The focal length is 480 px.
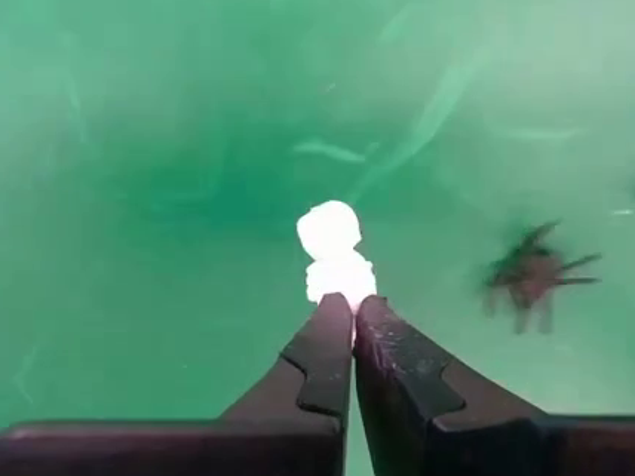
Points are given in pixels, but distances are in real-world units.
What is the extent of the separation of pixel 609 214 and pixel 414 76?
0.07 meters

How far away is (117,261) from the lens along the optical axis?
126 mm

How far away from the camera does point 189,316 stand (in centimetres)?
13.3

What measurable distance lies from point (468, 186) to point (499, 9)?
0.138 ft

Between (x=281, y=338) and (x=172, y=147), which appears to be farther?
(x=281, y=338)

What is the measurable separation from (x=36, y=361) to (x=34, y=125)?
65mm

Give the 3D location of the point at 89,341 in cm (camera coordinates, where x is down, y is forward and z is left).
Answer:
(2.9, 13.3, 6.3)

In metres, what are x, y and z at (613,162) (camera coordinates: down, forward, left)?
(-0.020, 0.128, -0.079)

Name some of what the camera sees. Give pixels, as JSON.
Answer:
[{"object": "white trinket", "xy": [336, 254]}]

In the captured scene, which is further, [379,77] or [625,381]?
[625,381]

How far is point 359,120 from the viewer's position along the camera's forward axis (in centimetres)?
11.8

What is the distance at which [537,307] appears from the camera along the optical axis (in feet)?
0.47

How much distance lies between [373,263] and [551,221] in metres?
0.05

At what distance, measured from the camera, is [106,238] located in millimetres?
123

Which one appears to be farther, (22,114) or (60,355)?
(60,355)

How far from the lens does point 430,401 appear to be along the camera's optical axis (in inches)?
2.47

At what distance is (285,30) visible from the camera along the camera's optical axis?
10.9cm

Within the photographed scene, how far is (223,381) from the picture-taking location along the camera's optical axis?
0.14m
